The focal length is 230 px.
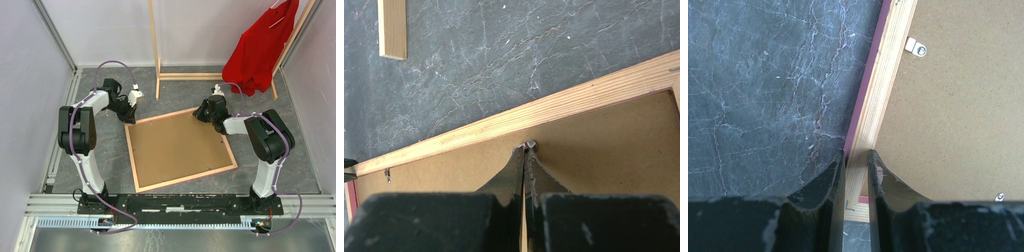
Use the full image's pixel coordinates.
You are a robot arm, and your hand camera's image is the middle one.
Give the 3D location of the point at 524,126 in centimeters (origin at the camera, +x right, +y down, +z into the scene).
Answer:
(0.9, 0.0, 14.8)

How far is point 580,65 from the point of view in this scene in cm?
14.0

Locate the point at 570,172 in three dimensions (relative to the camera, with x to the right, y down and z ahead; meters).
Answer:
(0.037, 0.029, 0.140)

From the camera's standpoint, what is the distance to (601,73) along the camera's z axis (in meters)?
0.132

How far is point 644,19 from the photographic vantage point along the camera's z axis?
0.117 metres

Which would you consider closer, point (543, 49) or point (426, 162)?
point (543, 49)

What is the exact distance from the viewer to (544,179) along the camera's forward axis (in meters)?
0.091

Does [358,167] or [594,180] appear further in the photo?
[358,167]

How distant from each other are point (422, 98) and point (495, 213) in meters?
0.233

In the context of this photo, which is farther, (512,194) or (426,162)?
(426,162)

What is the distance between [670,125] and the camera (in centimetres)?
10.5

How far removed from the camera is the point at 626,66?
0.405 feet

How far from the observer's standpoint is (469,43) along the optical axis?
0.656ft

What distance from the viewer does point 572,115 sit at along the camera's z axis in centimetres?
12.8

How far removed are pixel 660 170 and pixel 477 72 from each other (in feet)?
0.498

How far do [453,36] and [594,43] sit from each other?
13.4 cm
